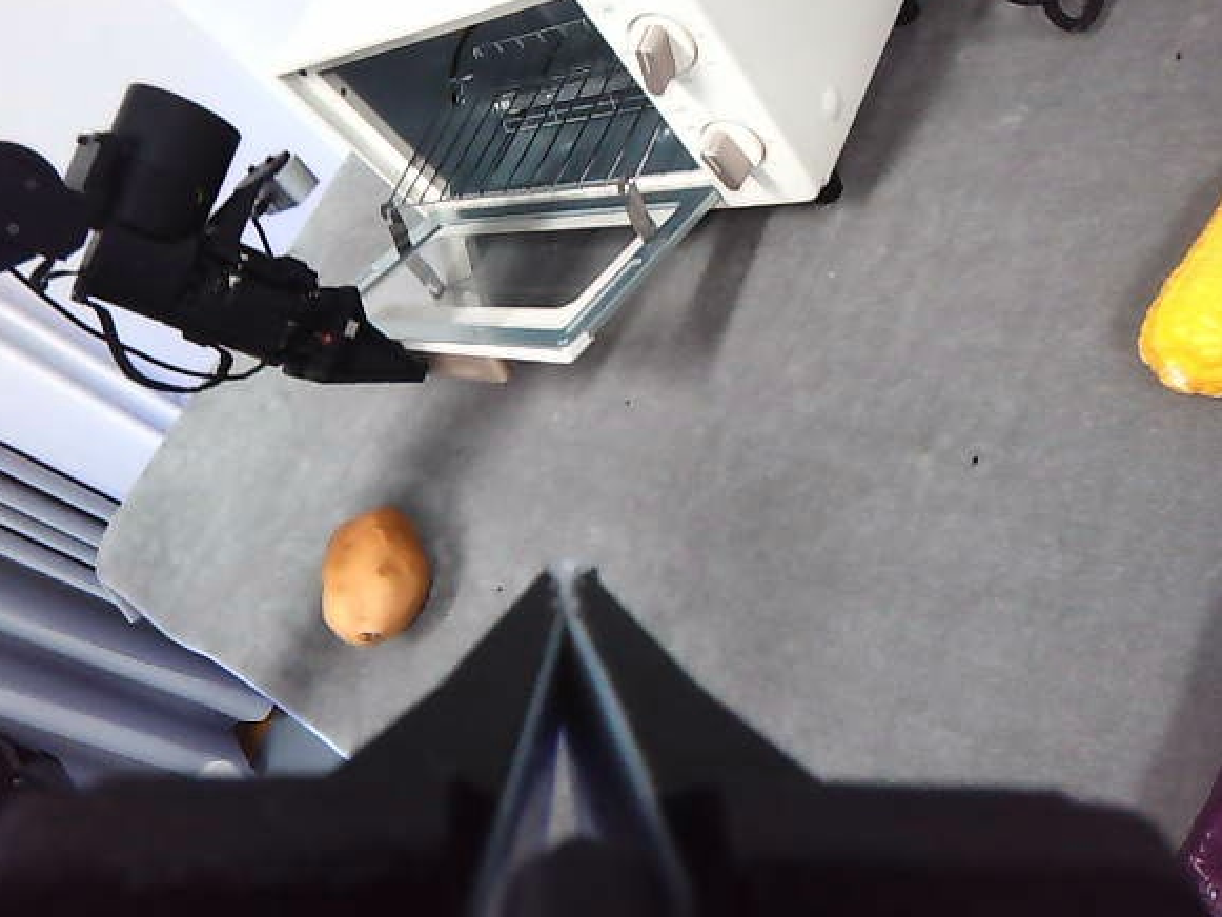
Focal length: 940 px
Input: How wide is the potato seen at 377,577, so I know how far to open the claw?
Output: about 0.067 m
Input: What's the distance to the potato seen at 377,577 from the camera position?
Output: about 0.563 m
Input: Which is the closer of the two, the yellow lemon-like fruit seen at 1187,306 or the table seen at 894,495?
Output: the yellow lemon-like fruit
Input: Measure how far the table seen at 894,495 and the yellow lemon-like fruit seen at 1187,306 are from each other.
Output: about 0.142 m
